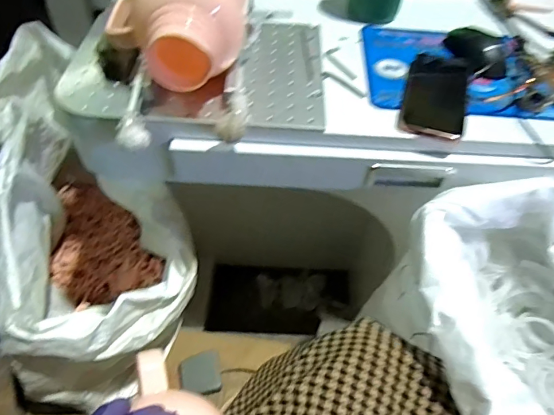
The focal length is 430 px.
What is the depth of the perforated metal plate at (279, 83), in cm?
59.7
